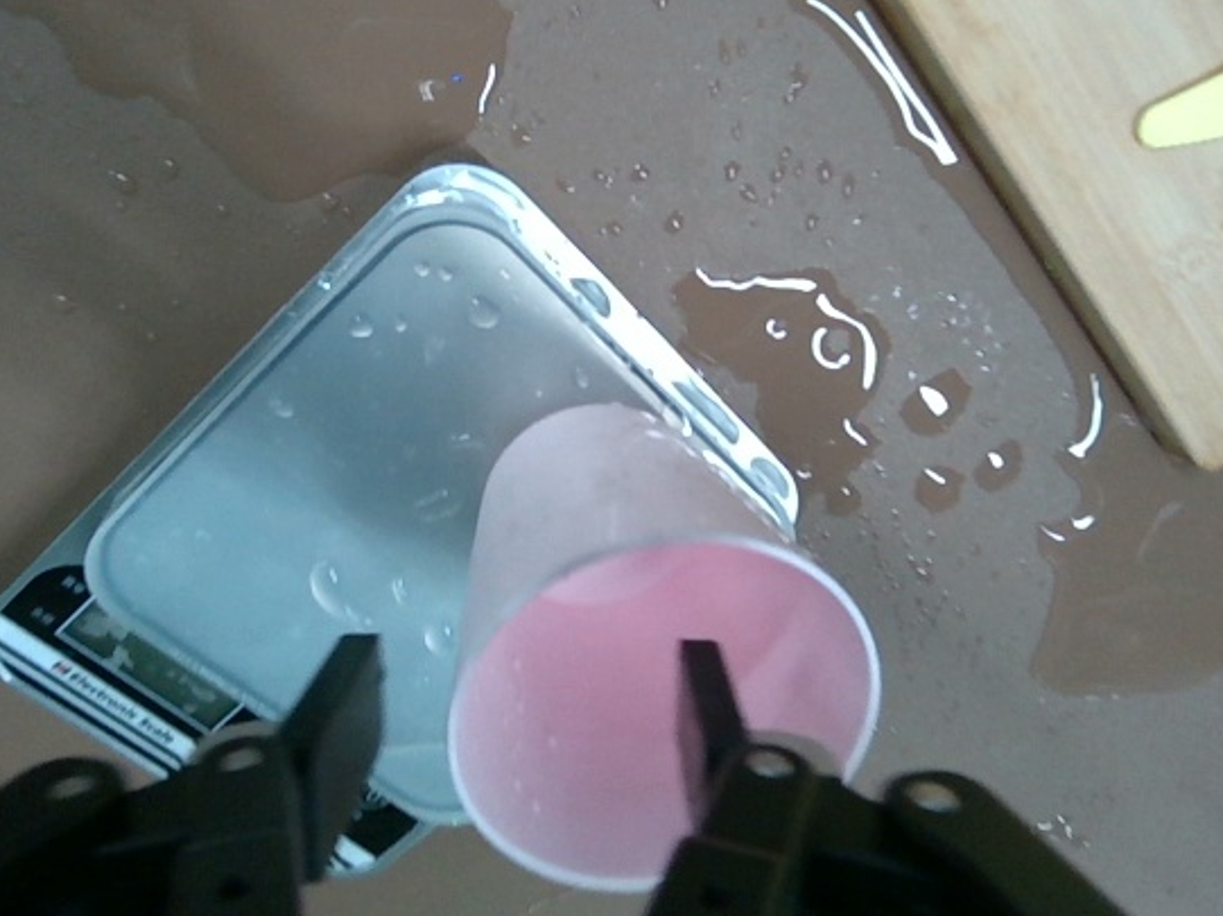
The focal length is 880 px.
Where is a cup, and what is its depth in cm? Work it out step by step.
Location: (618, 548)
Edges: (450, 734), (790, 545)
Size in pixels = √((790 - 450)² + (734 - 545)²) = 389 px
Physical size ≈ 6.3 cm
Depth = focal length · physical size / size in pixels = 880 · 6.3 / 389 = 14.3 cm
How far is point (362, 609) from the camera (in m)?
0.231
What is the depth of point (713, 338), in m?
0.256
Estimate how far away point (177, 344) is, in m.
0.241
